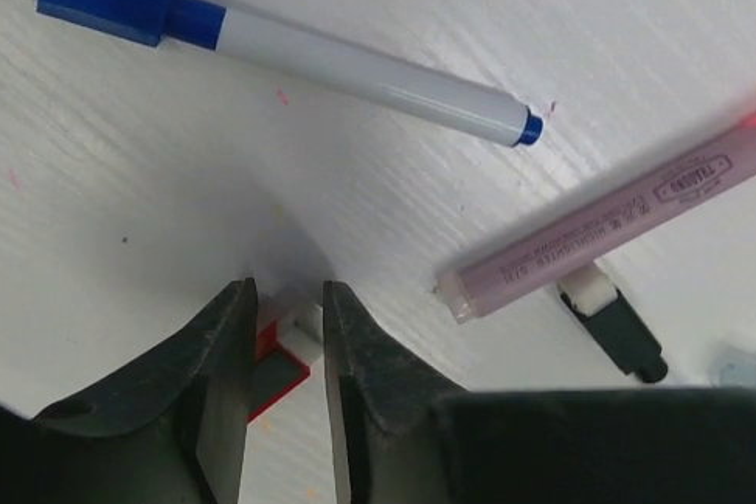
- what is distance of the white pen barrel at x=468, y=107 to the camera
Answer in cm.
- About 12.6 cm
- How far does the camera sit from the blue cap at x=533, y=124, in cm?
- About 12.9 cm
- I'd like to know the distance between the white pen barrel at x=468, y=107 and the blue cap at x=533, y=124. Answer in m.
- About 0.016 m
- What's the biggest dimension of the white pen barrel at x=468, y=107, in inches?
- About 2.6 in
